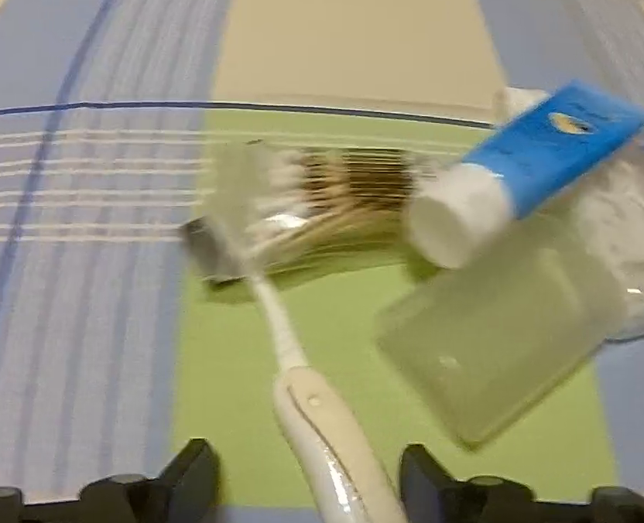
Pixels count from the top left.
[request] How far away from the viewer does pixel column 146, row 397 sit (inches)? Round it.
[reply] ~7in
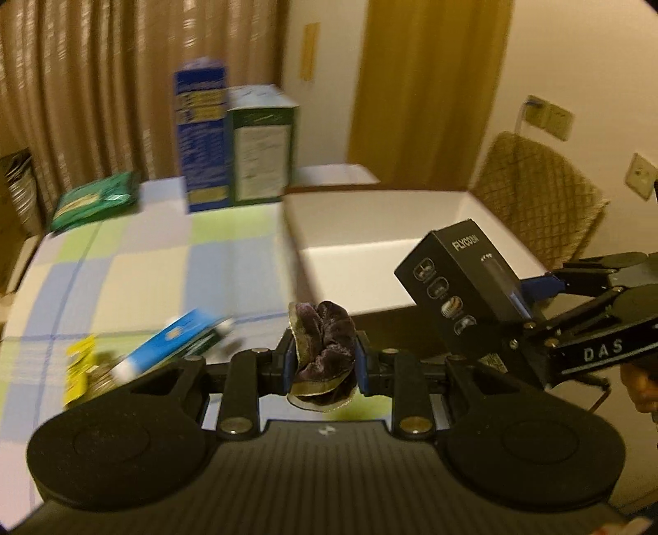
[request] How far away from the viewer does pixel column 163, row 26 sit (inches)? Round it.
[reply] ~36in
